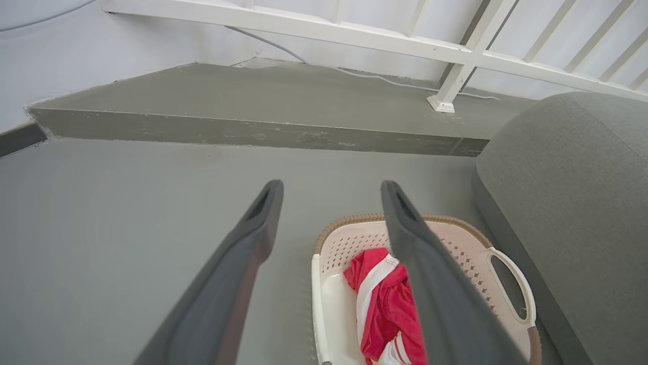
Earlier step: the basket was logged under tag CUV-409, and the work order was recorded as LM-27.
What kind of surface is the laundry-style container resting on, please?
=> A smooth grey floor
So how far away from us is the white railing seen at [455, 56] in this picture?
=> About 25.3 inches.
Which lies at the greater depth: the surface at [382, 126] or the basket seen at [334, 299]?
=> The surface at [382, 126].
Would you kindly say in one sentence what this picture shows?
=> The picture shows a gripper's view of a light-coloured basket with red and white cloth inside, next to a grey upholstered piece of furniture.
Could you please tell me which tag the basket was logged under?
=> The basket was logged under tag CUV-409.
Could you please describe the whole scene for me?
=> A pale plastic basket with a brown rim sits on a grey floor, holding a piece of red and white fabric. A grey upholstered piece of furniture is on the right, and a raised grey ledge with a white railing runs along the back. Two dark gripper fingers reach in from the bottom of the view.
